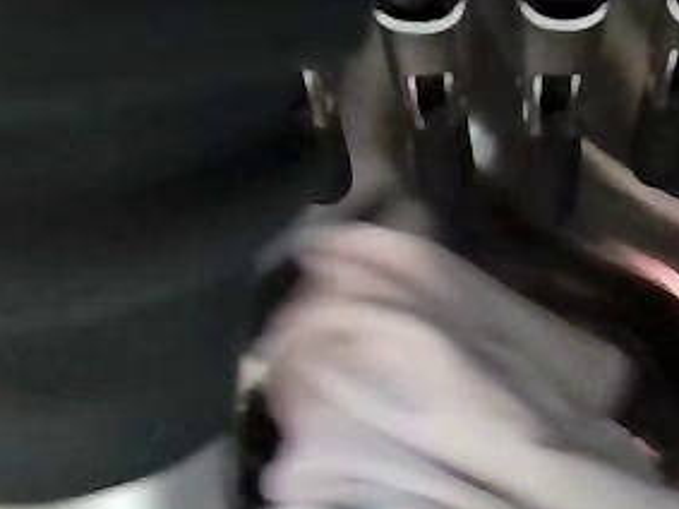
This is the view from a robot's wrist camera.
What's the depth of the surface at (507, 171) in this frame, in cm? Just the number. Answer: 22.3
depth of the surface at (154, 303)
(in cm) Just the number. Answer: 6.9
How far does the camera sit from the surface at (125, 423), in cm? Just the number. Answer: 7.6
Depth of the surface at (73, 358) from the viewer, in cm? Just the number. Answer: 7.1
Please determine how far apart the surface at (73, 358) and the surface at (219, 325) are. (in cm) Just the number. Answer: 1.3
